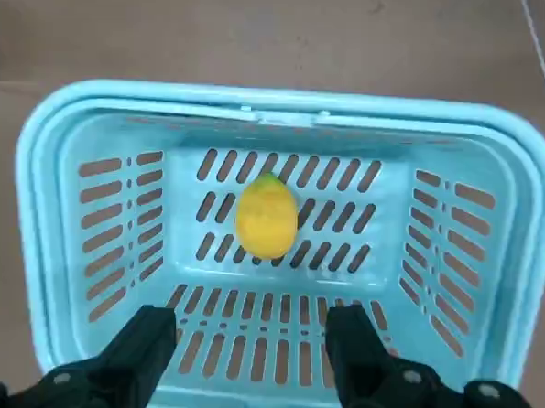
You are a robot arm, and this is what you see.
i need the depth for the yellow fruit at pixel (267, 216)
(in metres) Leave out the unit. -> 0.337
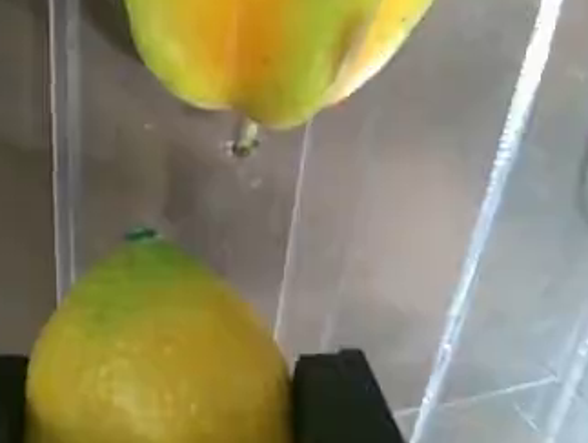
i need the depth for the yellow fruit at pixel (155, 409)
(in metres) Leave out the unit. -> 0.120
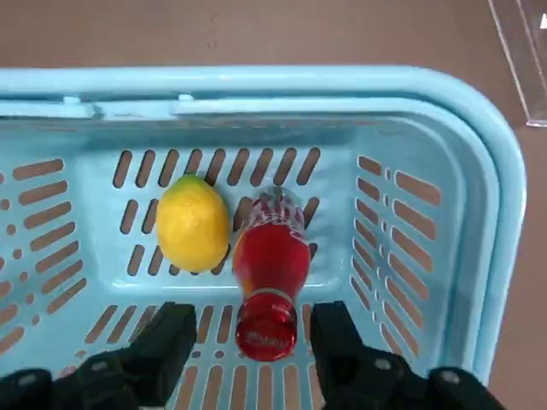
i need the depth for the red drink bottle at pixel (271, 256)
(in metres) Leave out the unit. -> 0.188
